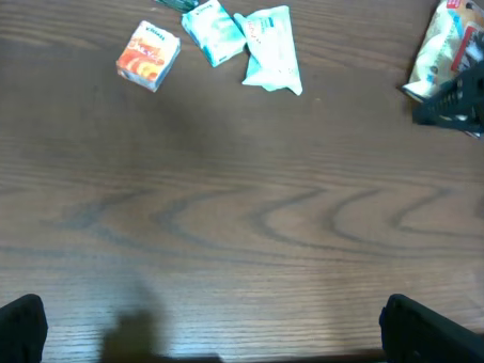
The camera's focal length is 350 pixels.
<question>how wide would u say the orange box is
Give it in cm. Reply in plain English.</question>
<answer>A grasp on the orange box requires a jaw opening of about 5.6 centimeters.</answer>
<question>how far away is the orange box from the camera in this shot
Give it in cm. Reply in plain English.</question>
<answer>The camera is separated from the orange box by 42.1 centimeters.</answer>
